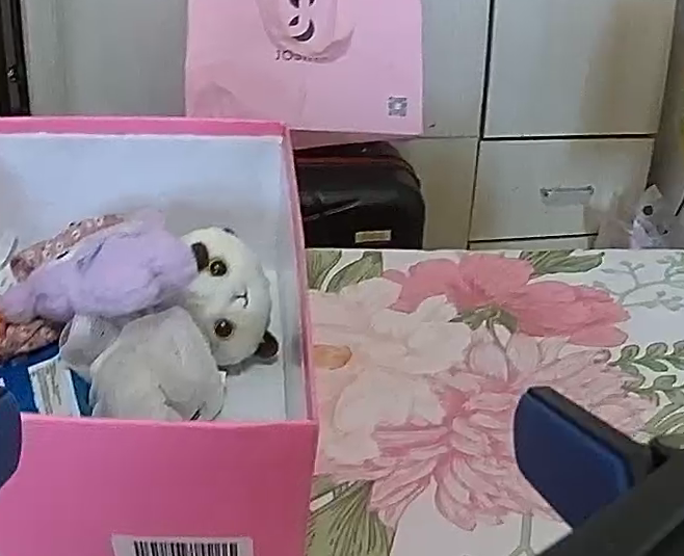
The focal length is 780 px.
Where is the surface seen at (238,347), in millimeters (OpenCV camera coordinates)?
(-54, 37, 406)

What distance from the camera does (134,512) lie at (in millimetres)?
248

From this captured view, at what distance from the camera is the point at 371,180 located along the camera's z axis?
3.346 ft

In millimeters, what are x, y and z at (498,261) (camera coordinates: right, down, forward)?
(116, -11, 568)

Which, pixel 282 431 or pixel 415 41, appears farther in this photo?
pixel 415 41

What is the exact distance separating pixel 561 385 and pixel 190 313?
217 millimetres

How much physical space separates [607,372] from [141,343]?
27.9 centimetres

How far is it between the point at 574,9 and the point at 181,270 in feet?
3.318

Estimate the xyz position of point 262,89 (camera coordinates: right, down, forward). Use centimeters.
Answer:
(-10.2, -24.4, 98.3)

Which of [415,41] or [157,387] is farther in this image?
[415,41]

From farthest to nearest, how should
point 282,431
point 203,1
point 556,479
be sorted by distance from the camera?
point 203,1
point 282,431
point 556,479

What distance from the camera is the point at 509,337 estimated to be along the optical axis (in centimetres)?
48.5

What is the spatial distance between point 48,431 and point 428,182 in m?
1.071

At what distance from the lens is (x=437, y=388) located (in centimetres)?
43.5

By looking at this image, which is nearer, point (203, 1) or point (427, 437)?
point (427, 437)

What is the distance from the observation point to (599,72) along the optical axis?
3.971 ft

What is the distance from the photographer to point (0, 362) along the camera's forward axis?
0.378 meters

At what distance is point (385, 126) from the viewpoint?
3.301ft

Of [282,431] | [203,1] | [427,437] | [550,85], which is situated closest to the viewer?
[282,431]

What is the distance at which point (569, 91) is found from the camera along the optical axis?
3.997ft

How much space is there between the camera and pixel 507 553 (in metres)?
0.330

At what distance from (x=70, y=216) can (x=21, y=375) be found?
0.155m

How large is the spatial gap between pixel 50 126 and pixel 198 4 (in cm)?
56.8
